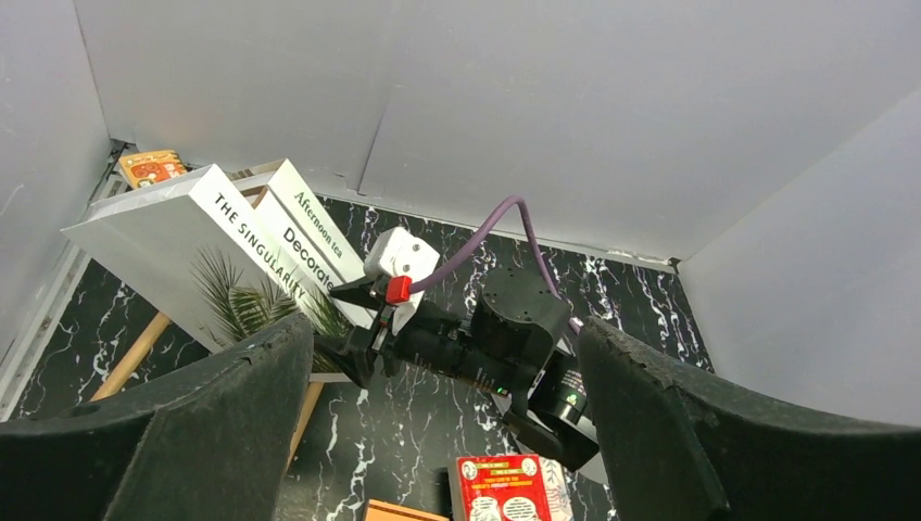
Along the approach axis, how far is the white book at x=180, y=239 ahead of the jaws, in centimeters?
18.6 centimeters.
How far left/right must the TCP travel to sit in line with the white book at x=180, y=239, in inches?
Left by 8.9 inches.
